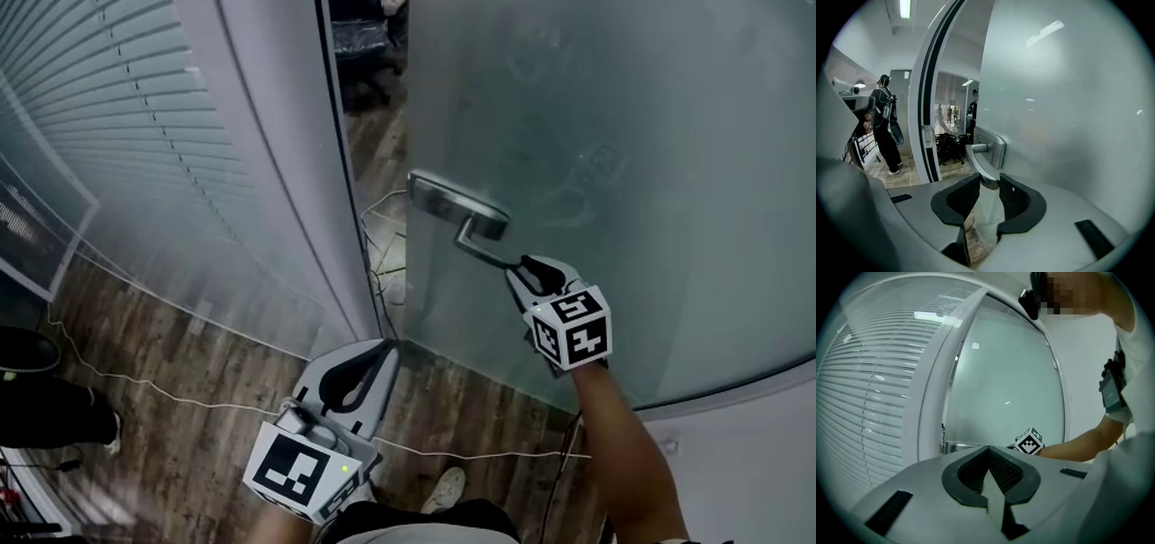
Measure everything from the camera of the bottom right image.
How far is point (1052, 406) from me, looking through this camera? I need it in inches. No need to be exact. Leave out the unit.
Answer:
20
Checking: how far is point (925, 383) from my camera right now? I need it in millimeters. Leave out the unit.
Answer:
138
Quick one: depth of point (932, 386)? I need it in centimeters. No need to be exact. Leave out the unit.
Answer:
14
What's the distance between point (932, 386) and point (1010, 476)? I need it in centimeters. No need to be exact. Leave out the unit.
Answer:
19
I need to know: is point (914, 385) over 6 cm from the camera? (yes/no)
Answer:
Yes
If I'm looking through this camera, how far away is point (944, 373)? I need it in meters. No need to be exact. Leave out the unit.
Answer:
0.16
